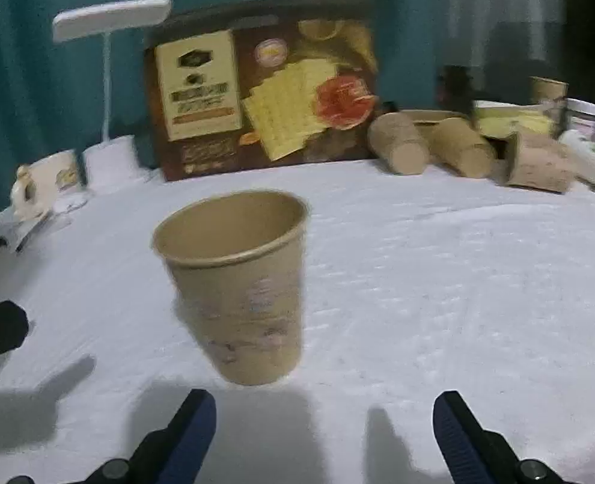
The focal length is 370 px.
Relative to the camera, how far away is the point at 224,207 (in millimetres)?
207

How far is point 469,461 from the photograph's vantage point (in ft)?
0.24

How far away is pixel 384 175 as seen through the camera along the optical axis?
50.8cm

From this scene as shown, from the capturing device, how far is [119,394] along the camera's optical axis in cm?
18.0

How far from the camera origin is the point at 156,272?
1.081 ft

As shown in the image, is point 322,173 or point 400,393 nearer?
point 400,393

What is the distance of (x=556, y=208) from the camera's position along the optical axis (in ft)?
1.24

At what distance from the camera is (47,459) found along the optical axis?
135 mm

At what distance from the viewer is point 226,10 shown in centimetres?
47.5

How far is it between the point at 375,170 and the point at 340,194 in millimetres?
110

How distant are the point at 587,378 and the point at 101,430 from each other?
0.29m

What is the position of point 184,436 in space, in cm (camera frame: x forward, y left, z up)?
(8.3, 3.0, -4.9)

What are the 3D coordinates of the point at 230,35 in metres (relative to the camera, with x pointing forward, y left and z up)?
(0.493, 0.104, 0.316)

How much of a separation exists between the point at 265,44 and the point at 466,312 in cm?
47.0

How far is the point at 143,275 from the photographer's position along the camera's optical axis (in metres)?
0.32

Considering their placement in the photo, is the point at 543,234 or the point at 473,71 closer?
the point at 543,234

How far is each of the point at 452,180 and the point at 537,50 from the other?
0.97 meters

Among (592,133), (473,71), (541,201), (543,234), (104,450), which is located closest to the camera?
(104,450)

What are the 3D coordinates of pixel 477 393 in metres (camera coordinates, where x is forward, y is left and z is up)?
(0.172, -0.098, -0.080)

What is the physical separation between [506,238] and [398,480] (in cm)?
27.8

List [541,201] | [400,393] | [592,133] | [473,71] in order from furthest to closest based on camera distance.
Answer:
[473,71] > [592,133] > [541,201] > [400,393]

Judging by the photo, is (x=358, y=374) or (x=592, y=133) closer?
(x=358, y=374)

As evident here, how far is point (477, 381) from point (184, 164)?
54.2 centimetres
